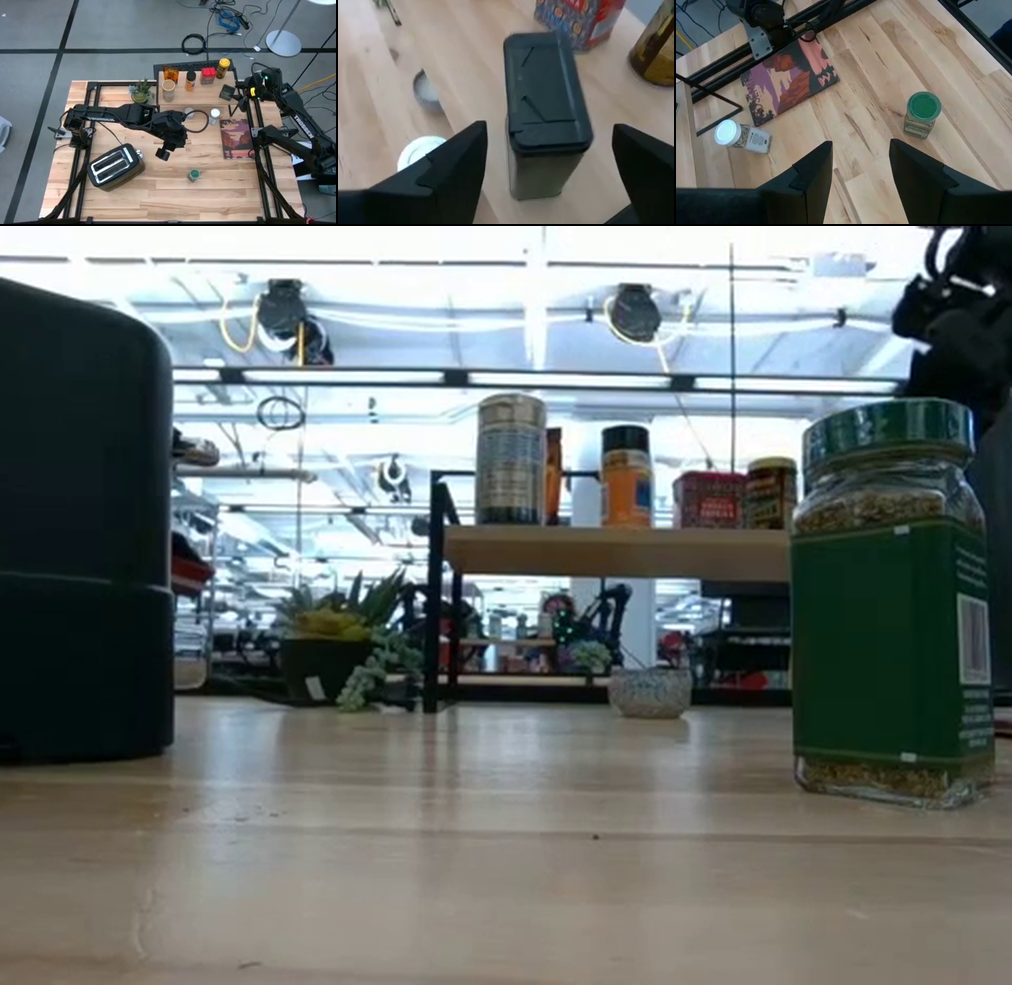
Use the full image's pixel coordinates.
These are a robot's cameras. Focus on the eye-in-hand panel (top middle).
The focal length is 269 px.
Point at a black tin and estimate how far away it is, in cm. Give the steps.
Pixel: (544, 110)
Edges: (507, 117), (587, 112)
Span in the image = √((587 − 507)² + (117 − 112)²) = 80 px
True span ≈ 3.0 cm
Depth = focal length × true span ÷ span in the image = 269 × 3.0 ÷ 80 = 10.1 cm
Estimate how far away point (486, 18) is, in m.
0.246
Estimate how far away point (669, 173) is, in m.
0.071
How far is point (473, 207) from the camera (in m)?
0.088
